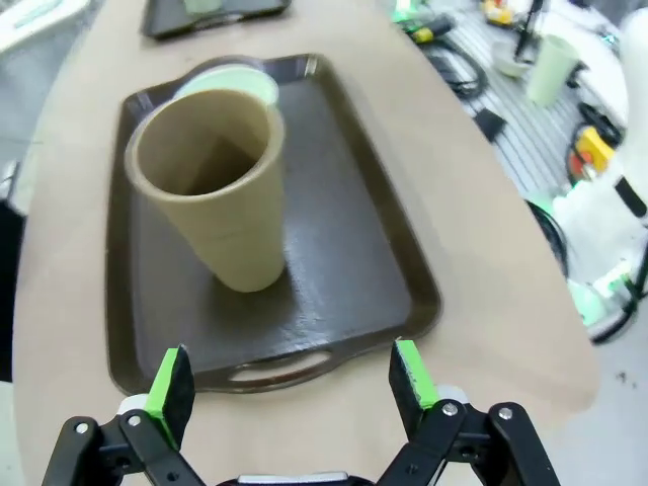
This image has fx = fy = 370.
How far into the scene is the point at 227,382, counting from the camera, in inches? Around 10.3 inches
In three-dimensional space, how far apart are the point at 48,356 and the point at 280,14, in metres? Around 0.632 metres
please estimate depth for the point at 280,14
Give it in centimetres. Around 56.4 centimetres
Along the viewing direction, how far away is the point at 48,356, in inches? Around 11.4 inches
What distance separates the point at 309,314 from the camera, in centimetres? Around 31.2 centimetres
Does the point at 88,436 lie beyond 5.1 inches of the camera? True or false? False
